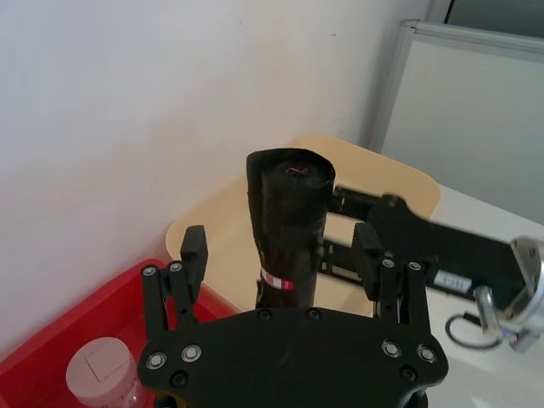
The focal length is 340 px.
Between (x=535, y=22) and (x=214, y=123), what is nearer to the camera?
(x=214, y=123)

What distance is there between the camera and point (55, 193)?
285mm

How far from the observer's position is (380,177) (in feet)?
1.926

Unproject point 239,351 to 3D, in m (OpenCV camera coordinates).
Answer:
(-0.010, 0.045, 0.104)

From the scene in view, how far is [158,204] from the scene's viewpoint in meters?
0.395

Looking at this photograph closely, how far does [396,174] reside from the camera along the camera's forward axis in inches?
22.42

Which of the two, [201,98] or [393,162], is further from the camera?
[393,162]

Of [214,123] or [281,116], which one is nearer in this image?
[214,123]

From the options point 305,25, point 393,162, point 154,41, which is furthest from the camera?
point 393,162

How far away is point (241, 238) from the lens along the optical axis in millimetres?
539

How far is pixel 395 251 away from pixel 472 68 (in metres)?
0.650

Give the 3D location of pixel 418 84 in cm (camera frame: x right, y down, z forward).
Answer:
(32.4, -26.3, 75.3)

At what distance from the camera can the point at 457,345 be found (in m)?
0.408

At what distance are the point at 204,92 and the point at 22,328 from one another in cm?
29.7

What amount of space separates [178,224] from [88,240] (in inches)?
4.75

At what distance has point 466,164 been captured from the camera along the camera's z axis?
0.767 meters

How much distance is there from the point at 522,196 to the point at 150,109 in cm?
77.2

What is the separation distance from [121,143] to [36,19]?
11.6 cm

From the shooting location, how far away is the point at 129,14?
0.942 ft

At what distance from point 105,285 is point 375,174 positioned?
0.447 metres

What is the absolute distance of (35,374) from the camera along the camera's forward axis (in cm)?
29.9

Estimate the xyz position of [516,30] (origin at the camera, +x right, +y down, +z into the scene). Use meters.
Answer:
(0.545, -0.386, 0.760)

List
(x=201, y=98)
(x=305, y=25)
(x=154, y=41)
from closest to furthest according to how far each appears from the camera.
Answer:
1. (x=154, y=41)
2. (x=201, y=98)
3. (x=305, y=25)
